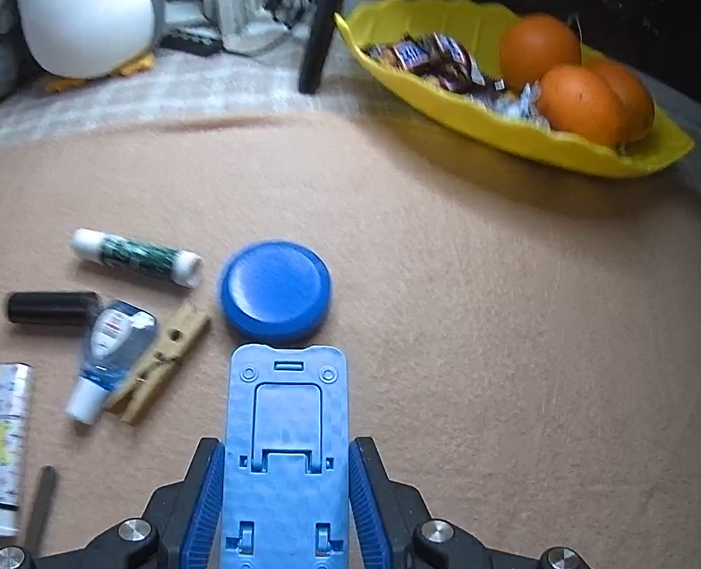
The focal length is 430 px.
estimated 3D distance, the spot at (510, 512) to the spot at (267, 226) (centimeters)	18
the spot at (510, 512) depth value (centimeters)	16
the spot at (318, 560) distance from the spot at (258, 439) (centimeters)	4
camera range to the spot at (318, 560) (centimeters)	10
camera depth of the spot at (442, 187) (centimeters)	25
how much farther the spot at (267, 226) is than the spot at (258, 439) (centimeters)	10
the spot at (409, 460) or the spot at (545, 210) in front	spot at (409, 460)
